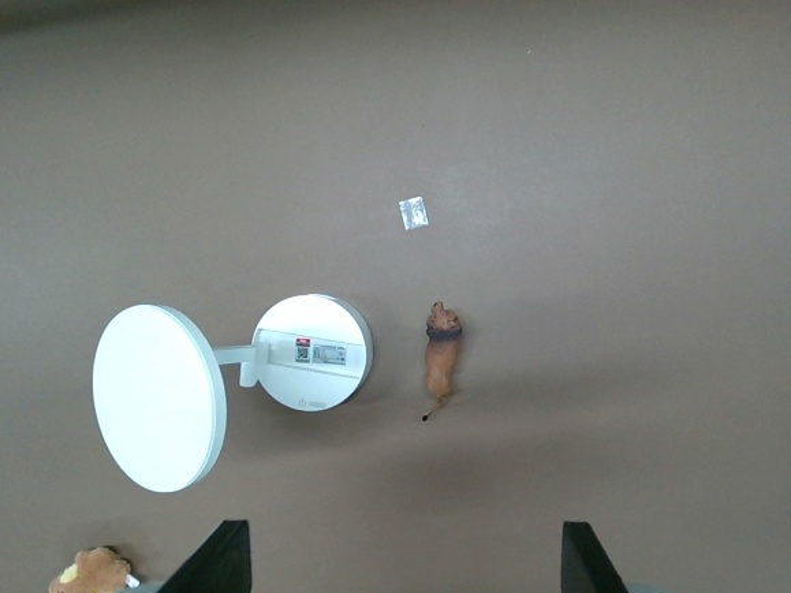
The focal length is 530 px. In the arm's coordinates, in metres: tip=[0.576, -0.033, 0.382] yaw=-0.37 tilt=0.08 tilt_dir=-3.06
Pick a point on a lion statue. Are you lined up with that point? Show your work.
Lion statue: pixel (440, 358)
Going straight down, the gripper lands at: (456, 355)
Error right in the picture ≈ -0.015 m
Error up in the picture ≈ -0.003 m
Picture right, in the arm's axes = (cos(yaw), sin(yaw)) = (cos(-0.37), sin(-0.37)) = (0.932, -0.362)
Picture up, in the arm's axes = (-sin(yaw), cos(yaw)) = (0.362, 0.932)
Move = error right × picture right + error up × picture up = -0.015 × (0.932, -0.362) + (-0.003) × (0.362, 0.932) = (-0.015, 0.003) m
New position = tip + move = (0.576, -0.033) + (-0.015, 0.003) = (0.561, -0.030) m
Distance to move = √((-0.015)² + 0.003²) = 0.015 m
Lined up (within 0.02 m)? 0.015 < 0.02, so yes
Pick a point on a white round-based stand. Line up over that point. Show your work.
White round-based stand: pixel (310, 353)
Going straight down, the gripper lands at: (456, 355)
Error right in the picture ≈ -0.149 m
Error up in the picture ≈ -0.001 m
Picture right, in the arm's axes = (cos(yaw), sin(yaw)) = (cos(-0.37), sin(-0.37)) = (0.932, -0.362)
Picture up, in the arm's axes = (-sin(yaw), cos(yaw)) = (0.362, 0.932)
Move = error right × picture right + error up × picture up = -0.149 × (0.932, -0.362) + (-0.001) × (0.362, 0.932) = (-0.139, 0.053) m
New position = tip + move = (0.576, -0.033) + (-0.139, 0.053) = (0.437, 0.020) m
Distance to move = √((-0.139)² + 0.053²) = 0.149 m
Lined up before the move (within 0.02 m)? 0.149 ≥ 0.02, so no
